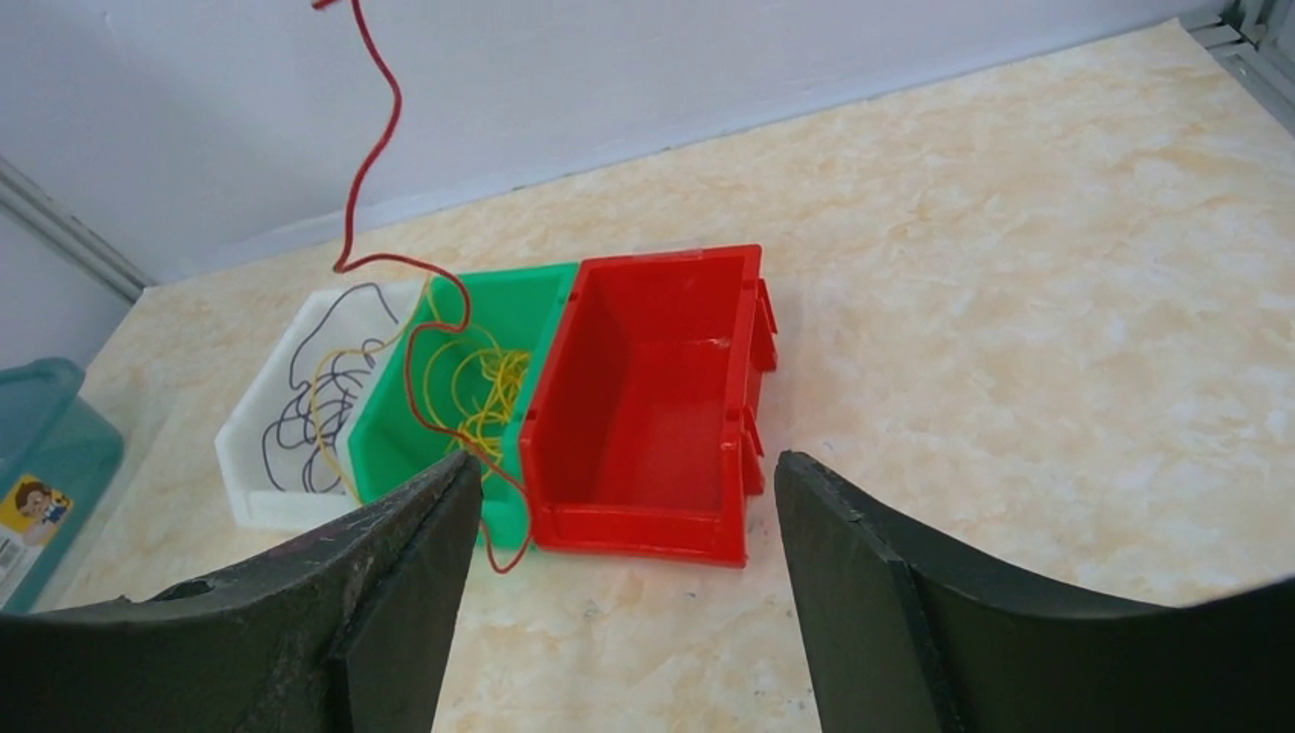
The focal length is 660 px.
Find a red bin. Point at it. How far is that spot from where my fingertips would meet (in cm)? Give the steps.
Where the fingertips would meet: at (630, 462), depth ≈ 14.9 cm
Red bin: at (640, 435), depth ≈ 43.0 cm
Forward = object depth − fingertip depth = 43.0 − 14.9 = 28.1 cm
Right of the fingertips ≈ -0.1 cm
Down from the fingertips ≈ 2.2 cm
Distance = √(forward² + right² + down²) = √(28.1² + (-0.1)² + 2.2²) = 28.2 cm
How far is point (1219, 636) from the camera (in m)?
0.040
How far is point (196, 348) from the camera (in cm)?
68.9
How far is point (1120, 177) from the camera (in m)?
0.438
